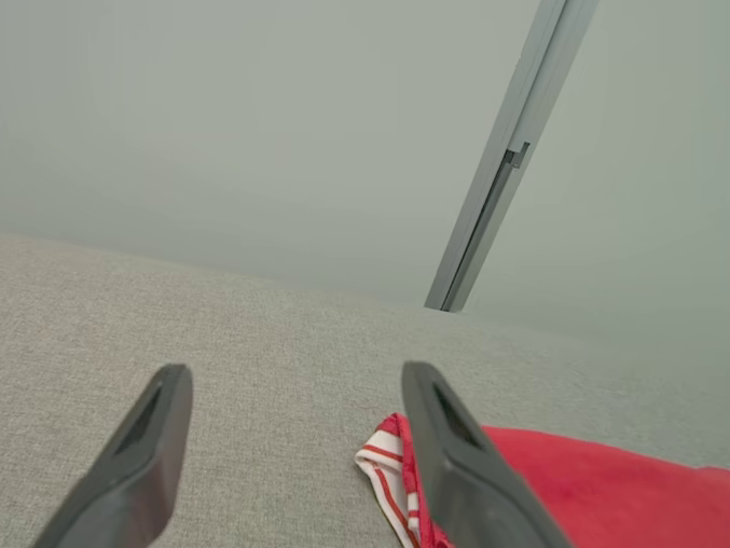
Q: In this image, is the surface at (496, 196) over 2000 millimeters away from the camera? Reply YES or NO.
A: NO
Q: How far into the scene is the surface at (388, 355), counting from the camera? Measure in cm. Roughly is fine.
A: 38 centimeters, roughly.
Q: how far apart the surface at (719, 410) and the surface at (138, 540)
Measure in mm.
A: Close to 522 millimeters.
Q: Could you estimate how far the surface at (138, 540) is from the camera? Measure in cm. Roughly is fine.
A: Close to 7 centimeters.
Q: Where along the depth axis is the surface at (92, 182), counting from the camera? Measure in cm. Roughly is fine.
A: It's 69 centimeters away.
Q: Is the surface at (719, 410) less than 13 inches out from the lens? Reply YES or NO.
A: NO
